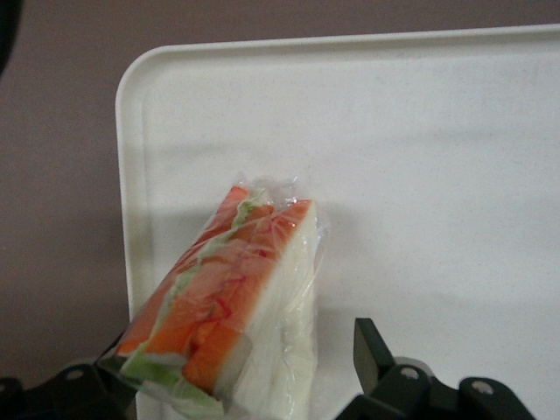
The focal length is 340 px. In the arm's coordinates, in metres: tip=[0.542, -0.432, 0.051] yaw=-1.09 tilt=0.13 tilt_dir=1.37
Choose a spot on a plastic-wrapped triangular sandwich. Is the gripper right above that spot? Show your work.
Plastic-wrapped triangular sandwich: pixel (232, 306)
Going straight down, the gripper lands at: (257, 323)
Offset right in the picture ≈ -0.001 m
Offset up in the picture ≈ 0.024 m
Picture right, in the arm's axes = (cos(yaw), sin(yaw)) = (cos(-1.09), sin(-1.09)) = (0.462, -0.887)
Picture up, in the arm's axes = (-sin(yaw), cos(yaw)) = (0.887, 0.462)
Move = offset right × picture right + offset up × picture up = -0.001 × (0.462, -0.887) + 0.024 × (0.887, 0.462) = (0.021, 0.012) m
Target = tip + move = (0.542, -0.432) + (0.021, 0.012) = (0.563, -0.420) m
Distance to move = √(0.021² + 0.012²) = 0.024 m
Lined up (within 0.02 m)? 0.024 ≥ 0.02, so no
